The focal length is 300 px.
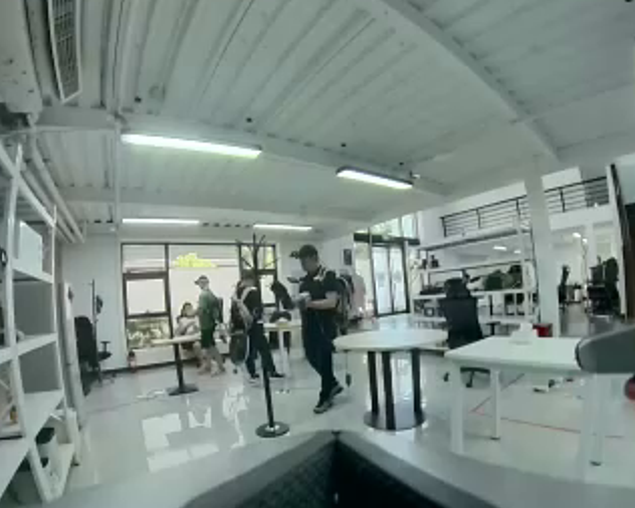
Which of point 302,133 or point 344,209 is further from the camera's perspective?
point 344,209

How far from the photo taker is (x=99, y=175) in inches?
138.15

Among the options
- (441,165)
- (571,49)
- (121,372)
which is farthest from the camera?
(121,372)

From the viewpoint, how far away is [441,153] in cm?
343.9

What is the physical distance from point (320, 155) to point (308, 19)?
70.64 inches

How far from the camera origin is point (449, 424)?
2.079 metres

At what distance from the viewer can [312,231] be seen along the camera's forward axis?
5.903 m

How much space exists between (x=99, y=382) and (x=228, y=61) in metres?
5.087

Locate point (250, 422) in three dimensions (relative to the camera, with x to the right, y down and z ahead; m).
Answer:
(-0.654, 1.571, 2.564)

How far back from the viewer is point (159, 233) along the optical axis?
5.349 meters

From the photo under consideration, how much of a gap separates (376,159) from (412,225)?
2.507 m

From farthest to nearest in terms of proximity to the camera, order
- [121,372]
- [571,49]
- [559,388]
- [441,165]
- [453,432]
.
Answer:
1. [121,372]
2. [441,165]
3. [559,388]
4. [571,49]
5. [453,432]

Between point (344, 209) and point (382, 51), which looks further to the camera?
point (344, 209)

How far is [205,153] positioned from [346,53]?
6.626ft

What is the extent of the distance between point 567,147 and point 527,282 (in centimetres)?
197.9

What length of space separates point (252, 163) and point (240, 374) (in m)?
3.156

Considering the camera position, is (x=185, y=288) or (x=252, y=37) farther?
(x=185, y=288)

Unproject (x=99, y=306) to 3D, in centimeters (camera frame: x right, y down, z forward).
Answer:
(-365.4, 77.8, 447.7)

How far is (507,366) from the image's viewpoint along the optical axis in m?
1.246

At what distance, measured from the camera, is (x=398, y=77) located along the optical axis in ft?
7.796

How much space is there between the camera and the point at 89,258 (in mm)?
4843

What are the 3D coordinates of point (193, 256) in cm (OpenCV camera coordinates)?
(-227.1, 0.7, 544.1)

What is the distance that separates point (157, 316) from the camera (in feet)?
16.709
